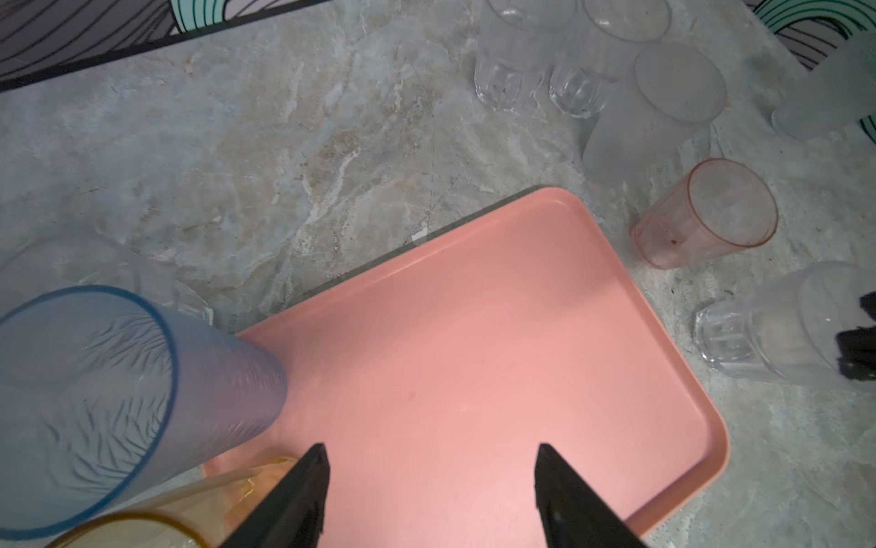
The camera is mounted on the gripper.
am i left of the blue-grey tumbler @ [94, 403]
No
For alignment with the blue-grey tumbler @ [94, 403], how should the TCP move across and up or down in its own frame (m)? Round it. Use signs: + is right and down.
(-0.17, 0.03)
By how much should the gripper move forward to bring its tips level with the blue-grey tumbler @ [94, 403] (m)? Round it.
0.05
